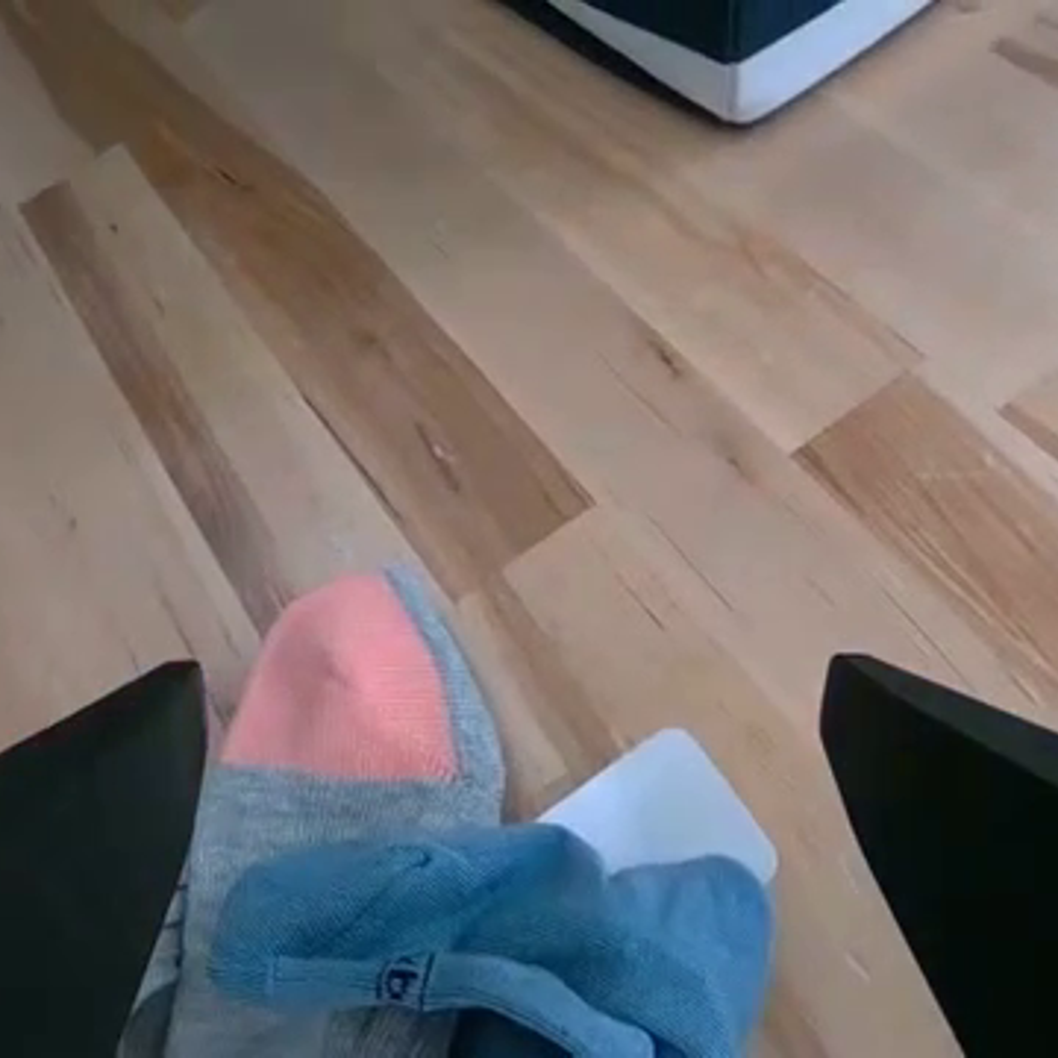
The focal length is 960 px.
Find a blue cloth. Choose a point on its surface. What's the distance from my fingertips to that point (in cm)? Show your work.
Where the fingertips would meet: at (535, 691), depth ~ 10.9 cm
Blue cloth: at (471, 921), depth ~ 16.3 cm
Ahead = object depth - fingertip depth = 16.3 - 10.9 = 5.4 cm
Right of the fingertips ~ -0.6 cm
Down from the fingertips ~ 4.9 cm
Total distance = sqrt(ahead**2 + right**2 + down**2) = sqrt(5.4**2 + (-0.6)**2 + 4.9**2) = 7.3 cm
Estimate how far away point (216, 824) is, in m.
0.192
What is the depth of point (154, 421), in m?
0.288
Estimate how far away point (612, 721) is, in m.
0.219
